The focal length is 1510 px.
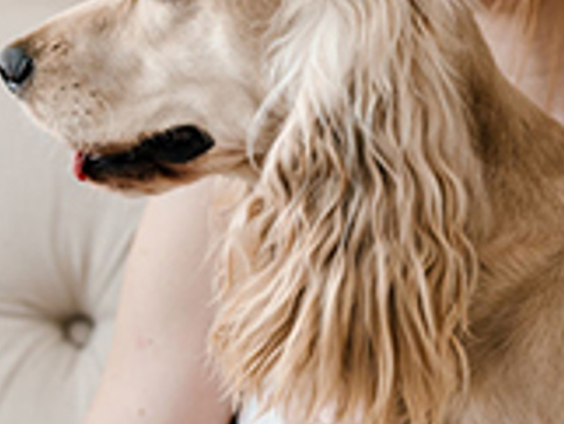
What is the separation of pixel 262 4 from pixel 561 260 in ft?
0.81

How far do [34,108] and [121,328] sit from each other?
1.33 feet

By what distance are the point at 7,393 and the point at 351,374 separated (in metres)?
0.77

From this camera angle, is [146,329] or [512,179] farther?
[146,329]

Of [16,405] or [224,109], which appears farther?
[16,405]

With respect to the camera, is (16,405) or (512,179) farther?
(16,405)

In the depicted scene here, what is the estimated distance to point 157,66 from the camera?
945mm

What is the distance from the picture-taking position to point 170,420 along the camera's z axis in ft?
4.22

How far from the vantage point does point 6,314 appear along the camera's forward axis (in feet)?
5.32

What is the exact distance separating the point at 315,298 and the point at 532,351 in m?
0.15

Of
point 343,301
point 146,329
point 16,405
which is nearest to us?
point 343,301

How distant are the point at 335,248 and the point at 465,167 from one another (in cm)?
10

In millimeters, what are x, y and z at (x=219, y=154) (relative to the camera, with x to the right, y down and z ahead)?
(-38, -35, 941)

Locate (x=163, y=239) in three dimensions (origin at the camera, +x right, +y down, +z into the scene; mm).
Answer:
(-100, 24, 1288)

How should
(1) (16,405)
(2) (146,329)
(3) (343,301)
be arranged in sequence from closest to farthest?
(3) (343,301)
(2) (146,329)
(1) (16,405)

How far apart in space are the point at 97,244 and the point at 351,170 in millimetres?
763

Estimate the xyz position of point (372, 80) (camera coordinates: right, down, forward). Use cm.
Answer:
(5, -8, 89)

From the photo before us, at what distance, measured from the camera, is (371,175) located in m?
0.88

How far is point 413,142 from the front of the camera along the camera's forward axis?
0.88 m

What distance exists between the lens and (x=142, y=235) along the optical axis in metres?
1.32

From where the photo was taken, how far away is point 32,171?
1.62 m

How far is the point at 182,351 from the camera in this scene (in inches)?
50.6

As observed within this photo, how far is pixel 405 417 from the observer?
0.92m
